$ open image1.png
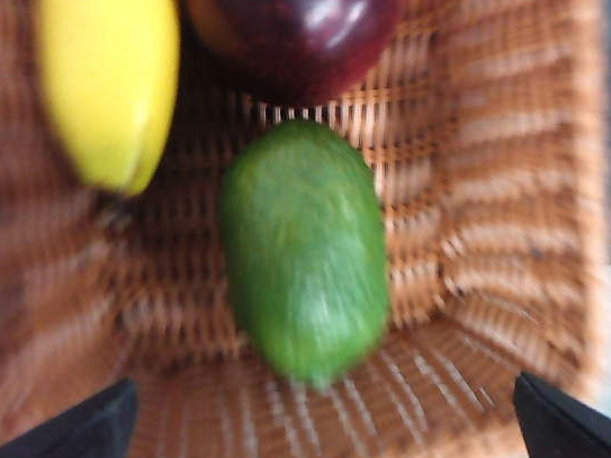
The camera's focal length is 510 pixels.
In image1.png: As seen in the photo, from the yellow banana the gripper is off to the right.
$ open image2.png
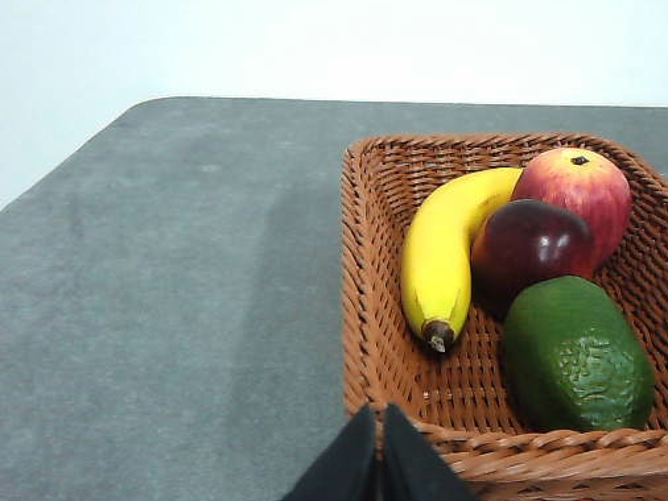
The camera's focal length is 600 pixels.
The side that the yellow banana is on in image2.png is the right.
